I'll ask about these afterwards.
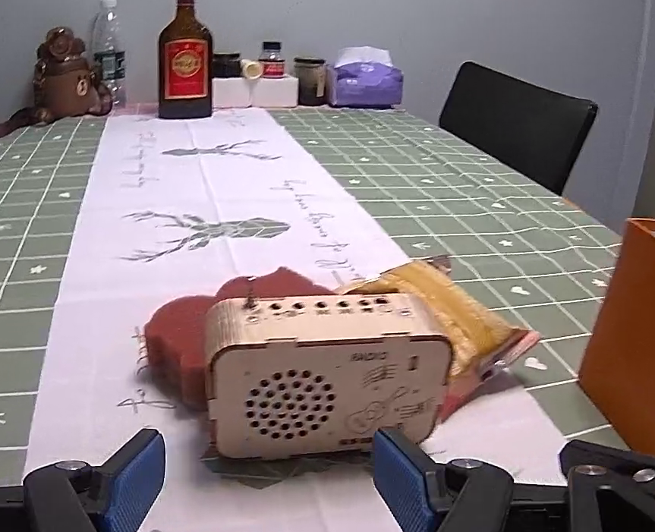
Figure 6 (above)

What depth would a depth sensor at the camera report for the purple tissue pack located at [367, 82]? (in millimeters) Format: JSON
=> {"value_mm": 1110}
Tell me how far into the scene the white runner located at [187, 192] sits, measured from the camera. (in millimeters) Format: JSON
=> {"value_mm": 613}
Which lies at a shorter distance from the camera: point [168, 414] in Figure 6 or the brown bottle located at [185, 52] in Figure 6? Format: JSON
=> {"value": "point [168, 414] in Figure 6"}
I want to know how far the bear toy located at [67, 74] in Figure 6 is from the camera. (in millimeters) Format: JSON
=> {"value_mm": 916}
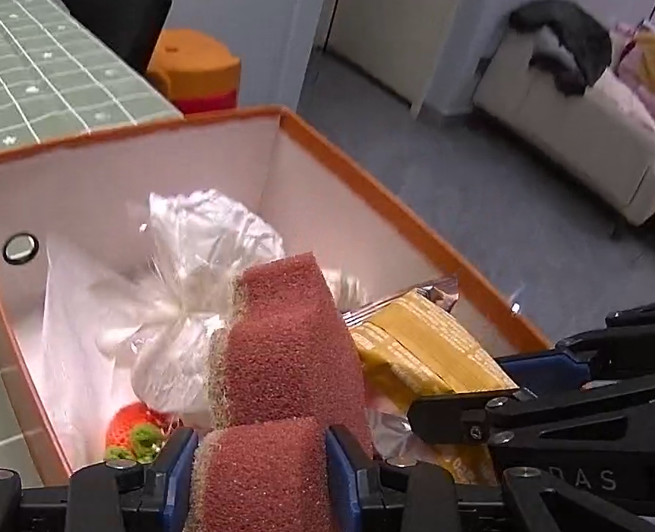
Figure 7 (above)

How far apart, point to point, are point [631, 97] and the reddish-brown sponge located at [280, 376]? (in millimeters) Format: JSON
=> {"value_mm": 2746}
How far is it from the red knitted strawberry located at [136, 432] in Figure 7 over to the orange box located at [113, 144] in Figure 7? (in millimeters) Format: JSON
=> {"value_mm": 161}
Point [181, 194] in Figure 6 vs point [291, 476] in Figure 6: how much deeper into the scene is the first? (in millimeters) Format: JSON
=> {"value_mm": 343}
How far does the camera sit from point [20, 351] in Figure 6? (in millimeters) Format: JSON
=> {"value_mm": 326}
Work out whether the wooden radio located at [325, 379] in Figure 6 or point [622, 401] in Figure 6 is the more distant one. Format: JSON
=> {"value": "point [622, 401] in Figure 6"}
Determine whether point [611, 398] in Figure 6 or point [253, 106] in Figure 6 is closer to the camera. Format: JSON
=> {"value": "point [611, 398] in Figure 6"}
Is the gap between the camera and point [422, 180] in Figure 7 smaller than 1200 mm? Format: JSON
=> {"value": false}
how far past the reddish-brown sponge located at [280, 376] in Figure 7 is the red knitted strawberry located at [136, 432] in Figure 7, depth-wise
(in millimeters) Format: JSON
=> {"value_mm": 79}
